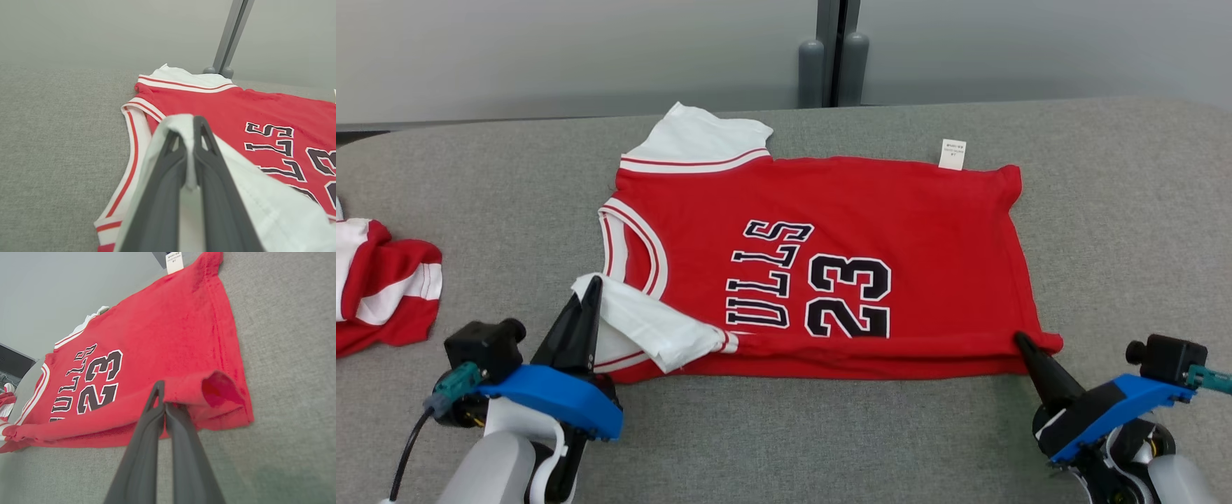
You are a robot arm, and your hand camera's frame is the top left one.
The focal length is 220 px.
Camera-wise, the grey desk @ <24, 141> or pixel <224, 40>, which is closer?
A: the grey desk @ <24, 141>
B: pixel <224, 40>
A
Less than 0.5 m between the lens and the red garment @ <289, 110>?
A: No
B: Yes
B
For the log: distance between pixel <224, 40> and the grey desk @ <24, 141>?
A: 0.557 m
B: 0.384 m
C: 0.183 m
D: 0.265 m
A
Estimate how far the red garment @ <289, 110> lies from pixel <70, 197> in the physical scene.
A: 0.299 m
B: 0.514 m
A
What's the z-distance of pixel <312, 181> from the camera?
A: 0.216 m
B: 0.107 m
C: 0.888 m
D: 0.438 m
A
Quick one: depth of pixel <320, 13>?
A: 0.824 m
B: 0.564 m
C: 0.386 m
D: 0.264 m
B
